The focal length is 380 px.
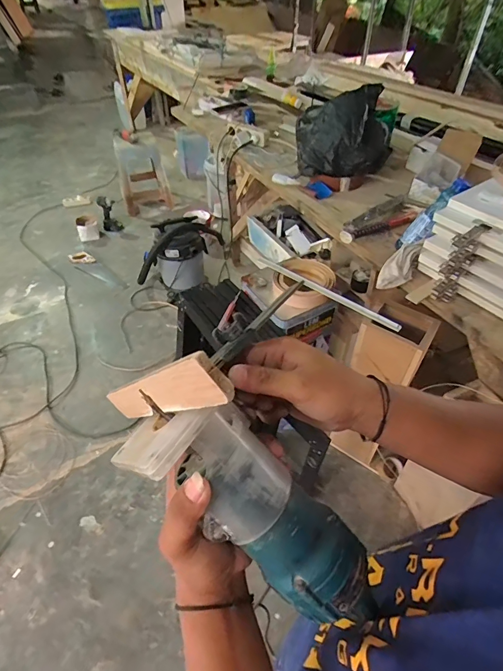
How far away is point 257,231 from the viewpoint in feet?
4.896

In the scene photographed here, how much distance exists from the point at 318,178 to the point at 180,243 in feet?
3.043

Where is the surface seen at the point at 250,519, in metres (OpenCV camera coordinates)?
(-0.001, 0.130, 0.270)

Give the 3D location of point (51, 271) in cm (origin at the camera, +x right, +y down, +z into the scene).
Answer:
(-125.8, -40.4, 240.3)

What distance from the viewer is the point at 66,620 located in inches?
45.77

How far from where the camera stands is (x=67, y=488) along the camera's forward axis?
141.0 centimetres

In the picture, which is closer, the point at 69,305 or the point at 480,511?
the point at 480,511

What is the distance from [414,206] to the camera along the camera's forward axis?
1226 millimetres

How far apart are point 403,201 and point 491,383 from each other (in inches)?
25.47

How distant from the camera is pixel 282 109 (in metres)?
1.821

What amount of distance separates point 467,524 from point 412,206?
3.765ft

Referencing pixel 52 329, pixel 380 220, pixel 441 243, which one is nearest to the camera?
pixel 441 243

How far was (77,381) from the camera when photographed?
180.4cm

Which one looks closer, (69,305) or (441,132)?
(441,132)

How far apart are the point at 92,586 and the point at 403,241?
1.410 meters

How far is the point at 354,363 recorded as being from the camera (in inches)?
46.31

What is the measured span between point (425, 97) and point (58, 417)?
7.240 ft

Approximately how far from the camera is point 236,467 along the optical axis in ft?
0.854

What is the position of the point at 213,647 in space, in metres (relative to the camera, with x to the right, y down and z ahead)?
(-0.027, 0.224, 0.274)

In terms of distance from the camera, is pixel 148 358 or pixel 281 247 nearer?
pixel 281 247

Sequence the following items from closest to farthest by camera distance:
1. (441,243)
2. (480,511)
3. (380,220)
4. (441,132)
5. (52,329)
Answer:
(480,511), (441,243), (380,220), (441,132), (52,329)

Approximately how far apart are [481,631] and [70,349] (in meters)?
2.045

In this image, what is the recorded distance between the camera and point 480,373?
1.010m
